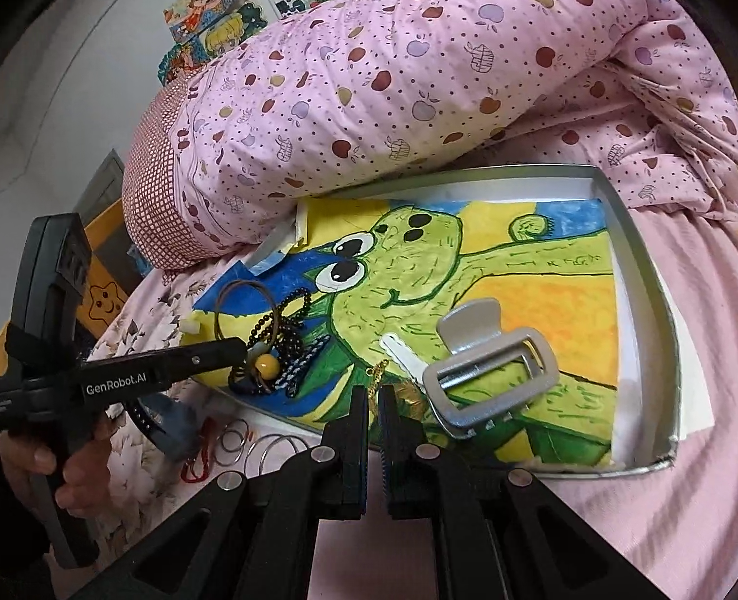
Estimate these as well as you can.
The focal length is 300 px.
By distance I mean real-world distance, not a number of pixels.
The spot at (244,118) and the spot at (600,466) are 41.1 cm apart.
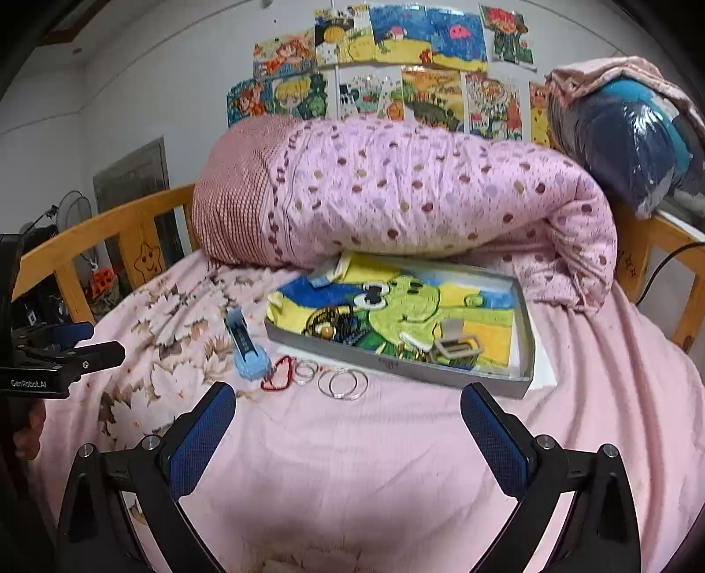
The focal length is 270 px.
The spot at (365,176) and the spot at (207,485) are 50.3 cm apart.
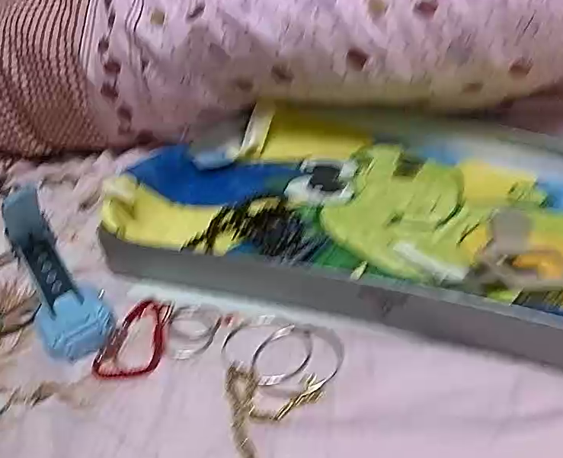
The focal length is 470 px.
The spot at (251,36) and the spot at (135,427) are 31.5 cm apart.
